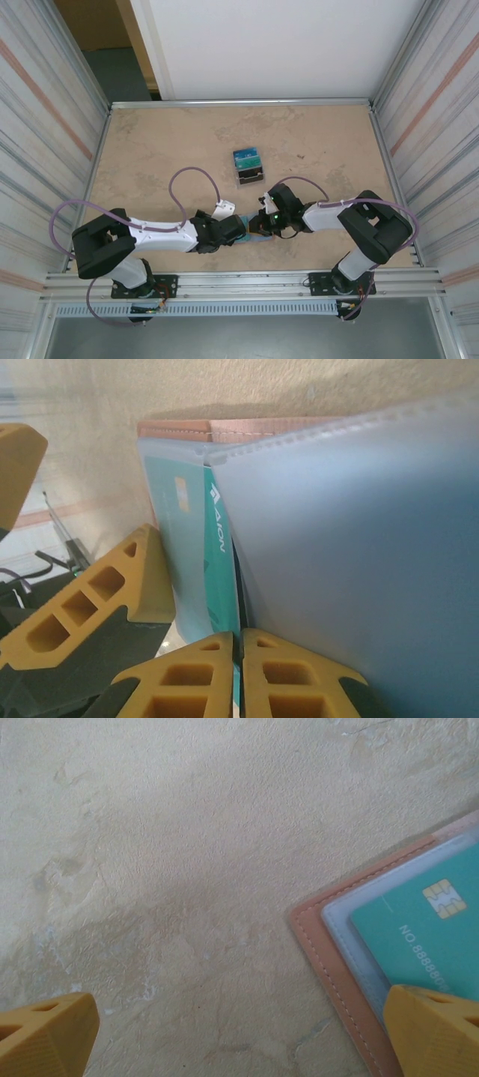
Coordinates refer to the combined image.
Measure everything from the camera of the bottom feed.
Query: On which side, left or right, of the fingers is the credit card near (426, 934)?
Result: right
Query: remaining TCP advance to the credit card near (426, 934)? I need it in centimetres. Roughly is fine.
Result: 1
